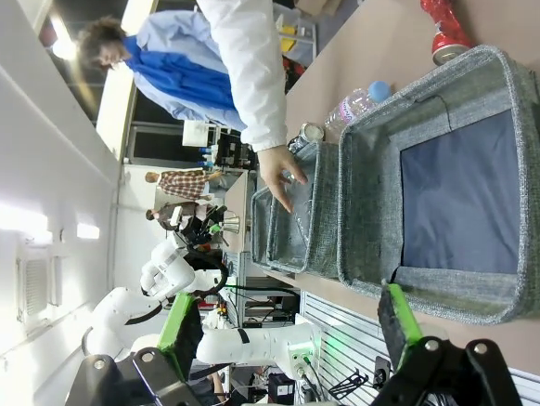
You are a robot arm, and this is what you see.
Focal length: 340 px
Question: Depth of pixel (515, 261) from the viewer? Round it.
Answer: The depth is 25 centimetres.

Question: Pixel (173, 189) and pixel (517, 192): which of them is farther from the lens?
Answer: pixel (173, 189)

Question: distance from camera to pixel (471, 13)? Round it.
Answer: It's about 31 centimetres away.

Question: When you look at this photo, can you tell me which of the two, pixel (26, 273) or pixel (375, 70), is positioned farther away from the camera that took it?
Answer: Pixel (26, 273) lies farther out.

